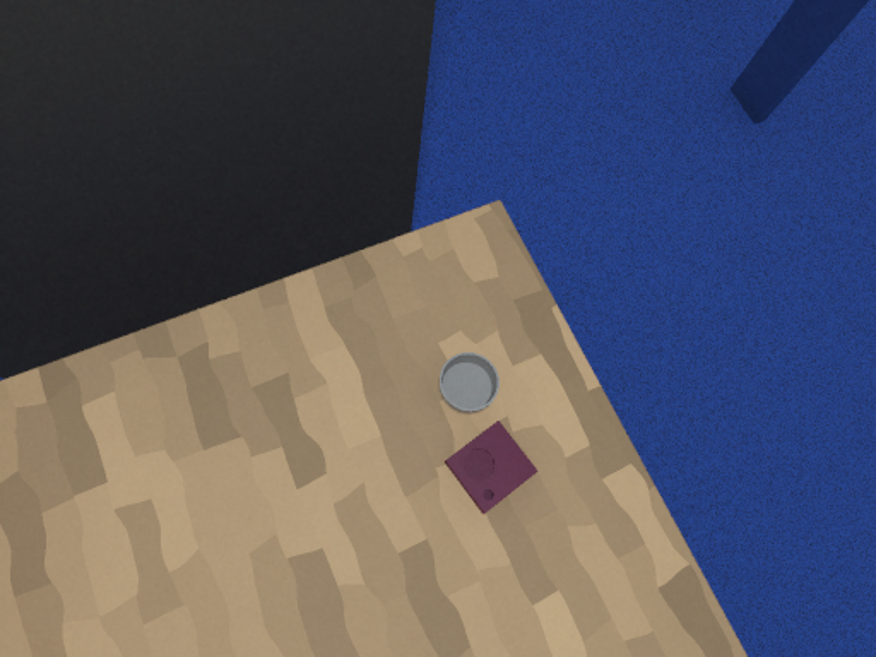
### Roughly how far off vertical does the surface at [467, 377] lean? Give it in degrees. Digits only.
90

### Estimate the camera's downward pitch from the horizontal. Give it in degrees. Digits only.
69

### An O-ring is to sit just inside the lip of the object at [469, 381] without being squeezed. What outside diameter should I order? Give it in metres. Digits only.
0.058

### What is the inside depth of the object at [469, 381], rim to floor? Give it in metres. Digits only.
0.021

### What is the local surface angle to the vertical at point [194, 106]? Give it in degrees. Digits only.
0

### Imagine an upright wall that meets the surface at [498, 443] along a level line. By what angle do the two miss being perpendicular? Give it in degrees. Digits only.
1

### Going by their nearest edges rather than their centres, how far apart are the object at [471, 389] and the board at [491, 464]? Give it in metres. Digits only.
0.018

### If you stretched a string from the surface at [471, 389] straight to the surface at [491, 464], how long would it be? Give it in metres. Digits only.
0.082

